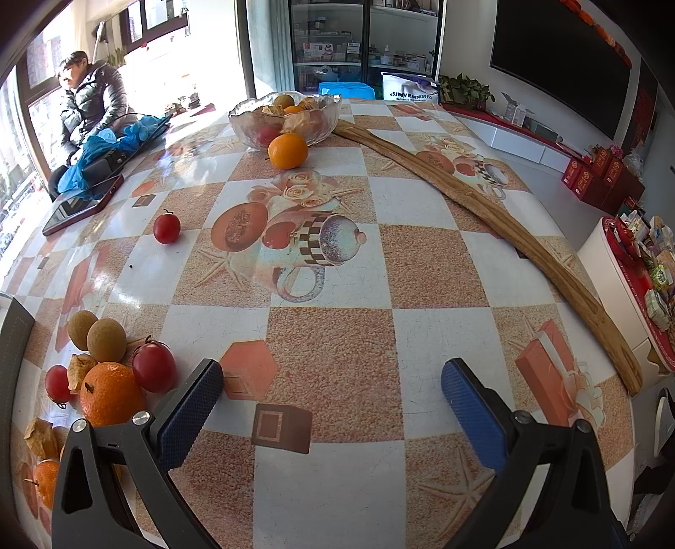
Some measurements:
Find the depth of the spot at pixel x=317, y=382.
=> 0.110 m
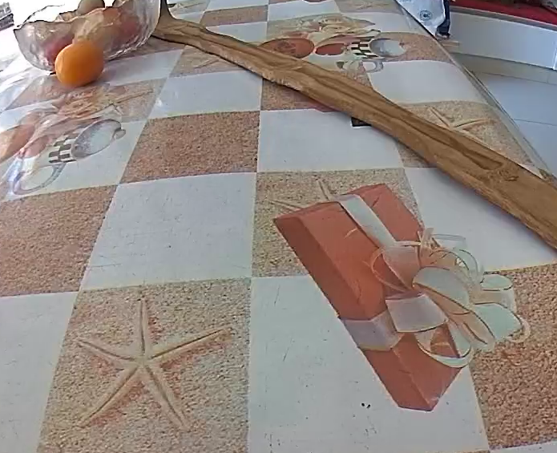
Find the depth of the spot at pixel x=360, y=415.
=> 0.121 m
